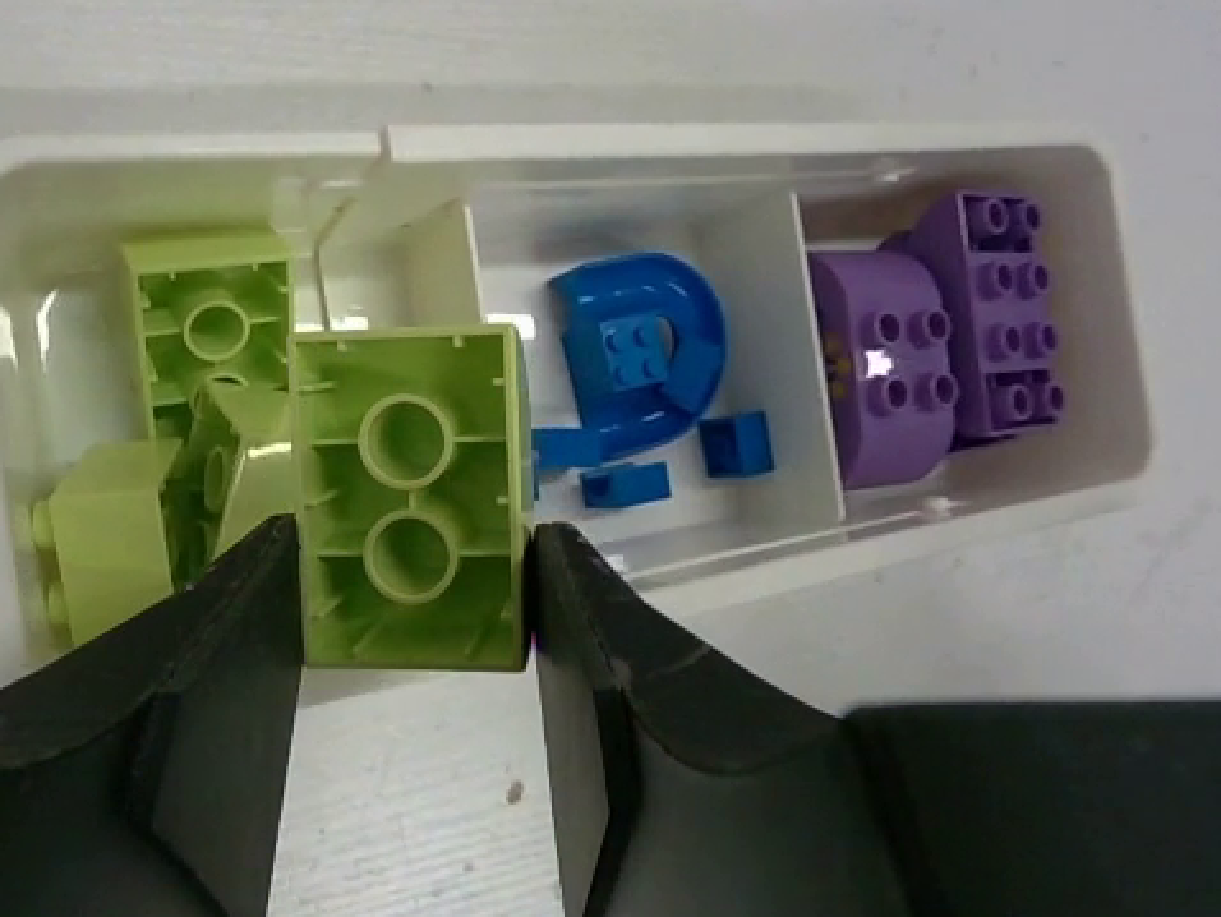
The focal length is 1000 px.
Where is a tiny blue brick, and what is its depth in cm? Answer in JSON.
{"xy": [739, 438], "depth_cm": 25.3}
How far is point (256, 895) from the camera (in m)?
0.107
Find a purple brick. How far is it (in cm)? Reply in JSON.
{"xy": [887, 328], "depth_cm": 24.5}
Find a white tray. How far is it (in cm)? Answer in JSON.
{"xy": [415, 226], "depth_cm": 22.0}
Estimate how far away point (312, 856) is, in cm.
22.7
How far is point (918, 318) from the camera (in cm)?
24.6
